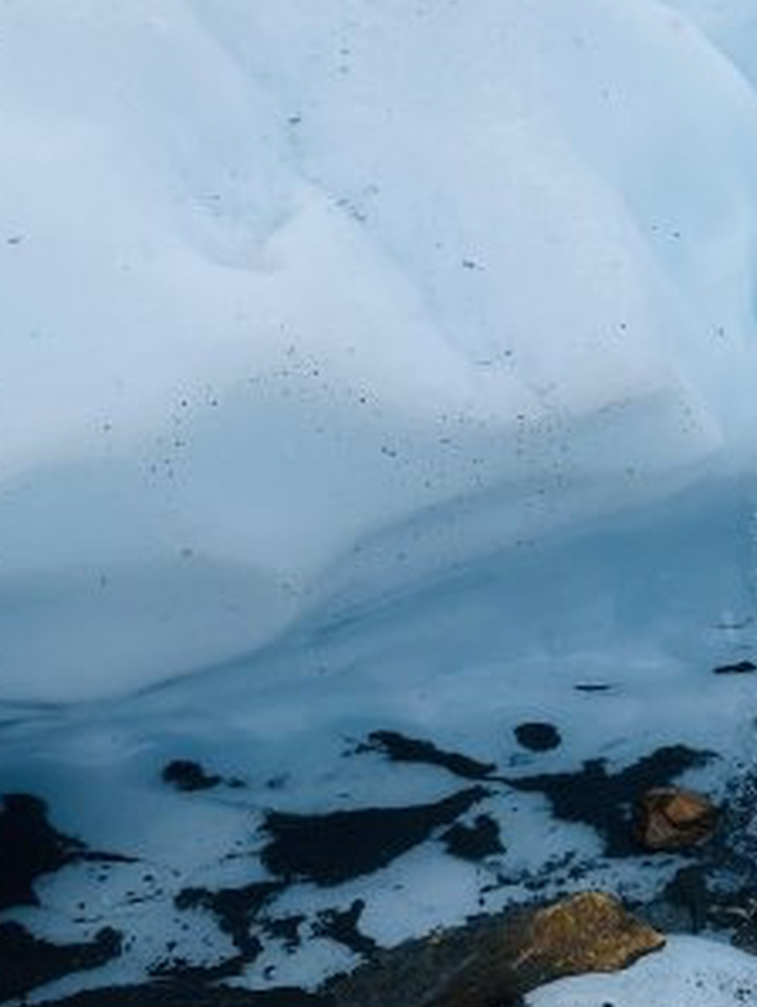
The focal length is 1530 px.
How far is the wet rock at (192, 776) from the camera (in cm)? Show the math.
Edge pixels: (160, 773), (223, 778)
Real size ≈ 13.8 cm
Size in pixels = √((223 − 160)² + (778 − 773)²) = 63 px
Distance from the camera = focal length × real size / size in pixels = 1530 × 13.8 / 63 = 335.1 cm
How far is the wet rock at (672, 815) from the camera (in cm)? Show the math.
Edge pixels: (637, 819), (718, 819)
Real size ≈ 17.2 cm
Size in pixels = 718 − 637 = 81 px
Distance from the camera = focal length × real size / size in pixels = 1530 × 17.2 / 81 = 324.9 cm
